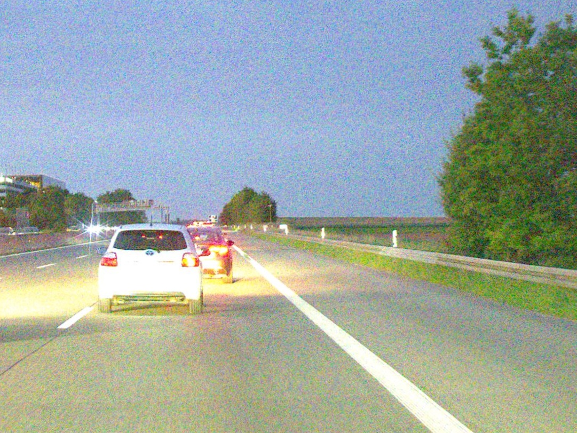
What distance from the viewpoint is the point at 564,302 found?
102ft

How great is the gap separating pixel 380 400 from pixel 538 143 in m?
39.0

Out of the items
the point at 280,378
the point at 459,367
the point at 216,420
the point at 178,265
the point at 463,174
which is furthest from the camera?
the point at 463,174

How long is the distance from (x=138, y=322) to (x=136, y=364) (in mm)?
8418

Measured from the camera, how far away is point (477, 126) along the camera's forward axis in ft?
206

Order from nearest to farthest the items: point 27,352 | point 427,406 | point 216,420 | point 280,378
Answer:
point 216,420, point 427,406, point 280,378, point 27,352

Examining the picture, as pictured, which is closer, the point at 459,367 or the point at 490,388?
the point at 490,388

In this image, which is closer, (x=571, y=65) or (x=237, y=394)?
(x=237, y=394)

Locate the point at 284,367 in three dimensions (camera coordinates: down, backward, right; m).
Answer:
(1.58, -19.27, -0.05)

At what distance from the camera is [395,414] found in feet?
48.4

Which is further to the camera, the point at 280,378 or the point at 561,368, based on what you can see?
the point at 561,368

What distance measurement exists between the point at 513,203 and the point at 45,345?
3389 cm

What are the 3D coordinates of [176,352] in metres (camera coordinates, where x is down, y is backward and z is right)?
(1.60, -21.63, -1.32)

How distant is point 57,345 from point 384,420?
29.9 ft

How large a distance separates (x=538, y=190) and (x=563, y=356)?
106ft

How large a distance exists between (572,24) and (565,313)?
26.0 m

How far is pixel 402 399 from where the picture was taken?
52.5 feet

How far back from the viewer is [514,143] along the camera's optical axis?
178ft

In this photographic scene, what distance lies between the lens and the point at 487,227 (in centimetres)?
6054

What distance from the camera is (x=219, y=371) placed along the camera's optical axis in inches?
747

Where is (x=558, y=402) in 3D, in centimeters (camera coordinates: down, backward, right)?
(159, -1584, 233)

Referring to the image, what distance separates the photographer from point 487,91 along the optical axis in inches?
2227

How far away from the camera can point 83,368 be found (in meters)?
19.0
